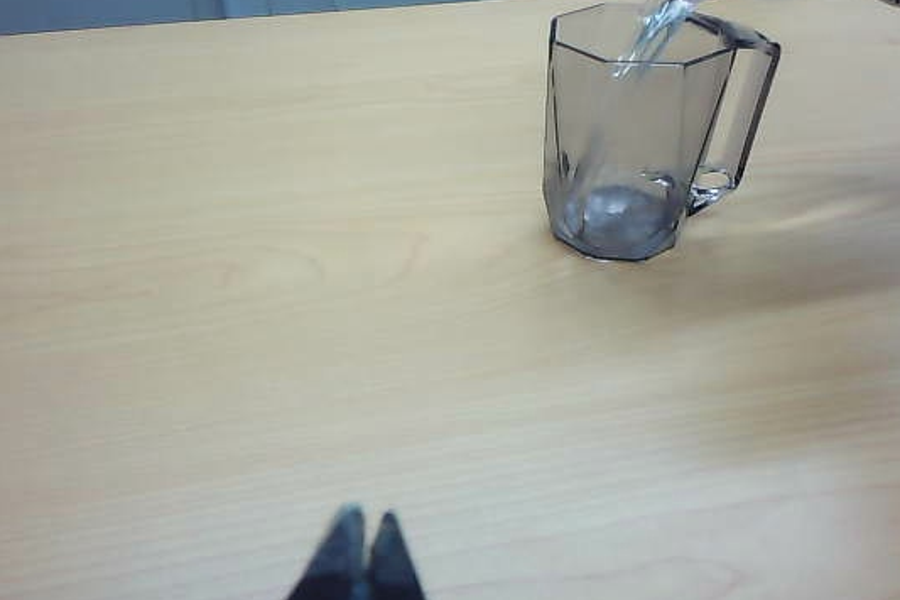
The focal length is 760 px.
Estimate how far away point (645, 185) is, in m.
0.34
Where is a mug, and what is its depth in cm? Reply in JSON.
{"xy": [649, 137], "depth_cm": 32.4}
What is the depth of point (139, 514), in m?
0.25
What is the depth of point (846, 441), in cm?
27.5
